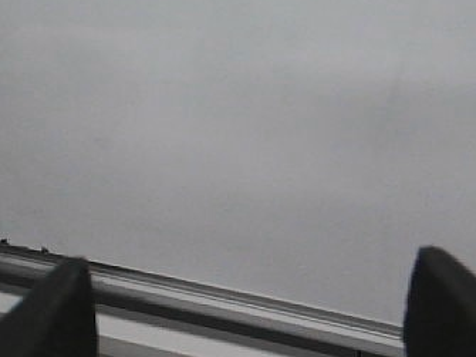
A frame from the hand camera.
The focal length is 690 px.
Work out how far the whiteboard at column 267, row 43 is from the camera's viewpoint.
26.2 cm
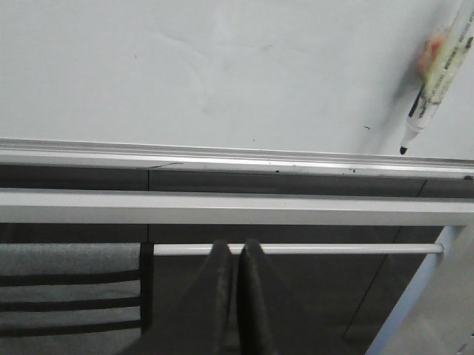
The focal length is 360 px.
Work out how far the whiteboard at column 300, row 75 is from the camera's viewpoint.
24.6 cm
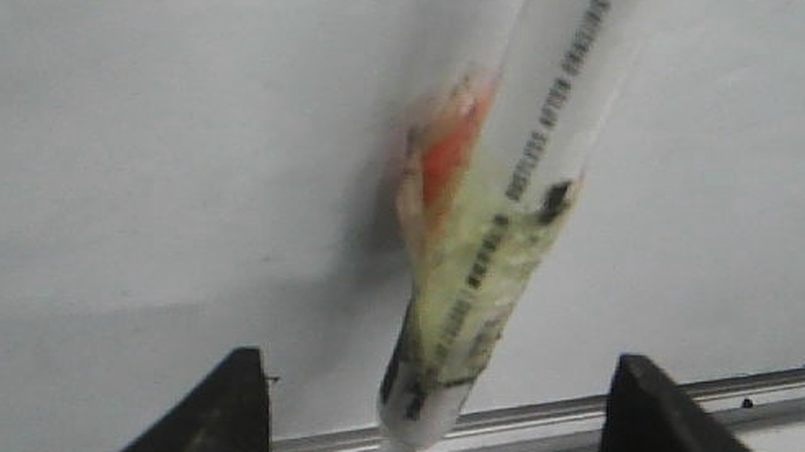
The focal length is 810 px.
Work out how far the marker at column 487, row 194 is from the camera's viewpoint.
10.7 cm
